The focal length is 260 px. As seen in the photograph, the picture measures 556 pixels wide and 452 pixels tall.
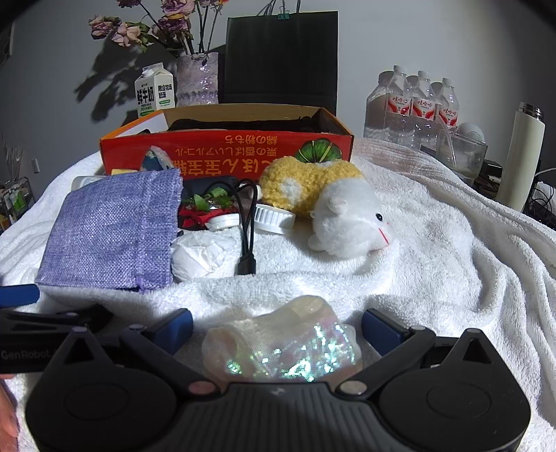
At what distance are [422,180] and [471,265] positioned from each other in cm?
15.1

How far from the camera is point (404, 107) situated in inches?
18.45

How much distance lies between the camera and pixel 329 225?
0.173 metres

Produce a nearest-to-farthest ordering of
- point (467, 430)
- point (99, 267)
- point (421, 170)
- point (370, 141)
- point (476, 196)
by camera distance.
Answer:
point (467, 430) → point (99, 267) → point (476, 196) → point (421, 170) → point (370, 141)

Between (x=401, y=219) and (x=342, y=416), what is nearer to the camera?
(x=342, y=416)

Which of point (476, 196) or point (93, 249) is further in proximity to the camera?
point (476, 196)

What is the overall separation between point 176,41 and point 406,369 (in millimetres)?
689

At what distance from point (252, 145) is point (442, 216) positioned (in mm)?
229

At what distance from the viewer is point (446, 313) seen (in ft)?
0.418

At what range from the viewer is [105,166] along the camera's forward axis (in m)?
0.276

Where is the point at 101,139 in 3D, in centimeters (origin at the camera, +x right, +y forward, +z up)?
(-23.1, 25.5, 14.4)

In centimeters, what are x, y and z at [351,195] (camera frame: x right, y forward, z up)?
(5.2, 18.0, 4.0)

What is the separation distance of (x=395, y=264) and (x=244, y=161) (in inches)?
7.90

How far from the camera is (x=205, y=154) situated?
0.277 m

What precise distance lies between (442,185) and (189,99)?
54.5cm

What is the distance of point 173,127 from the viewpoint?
42.9 centimetres

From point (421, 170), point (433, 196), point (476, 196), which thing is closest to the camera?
point (476, 196)

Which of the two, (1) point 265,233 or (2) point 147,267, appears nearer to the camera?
(2) point 147,267

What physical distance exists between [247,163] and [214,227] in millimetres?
119

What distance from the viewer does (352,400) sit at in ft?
0.172

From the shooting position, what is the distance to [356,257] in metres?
0.187

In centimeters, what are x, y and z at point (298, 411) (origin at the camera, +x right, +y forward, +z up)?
(0.4, 4.8, -3.5)

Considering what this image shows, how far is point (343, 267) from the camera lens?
0.601 feet
